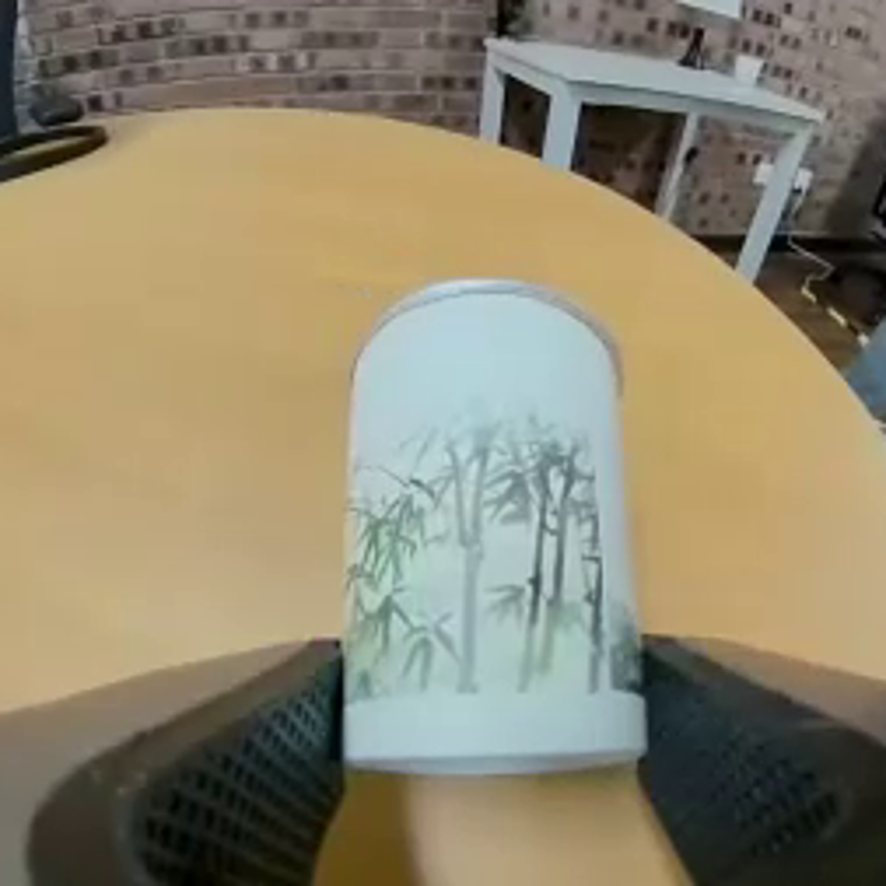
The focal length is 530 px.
- Tell me how wide the cup is.
- The cup: about 4.9 cm.
- The cup — depth?
- Close to 8.0 cm.
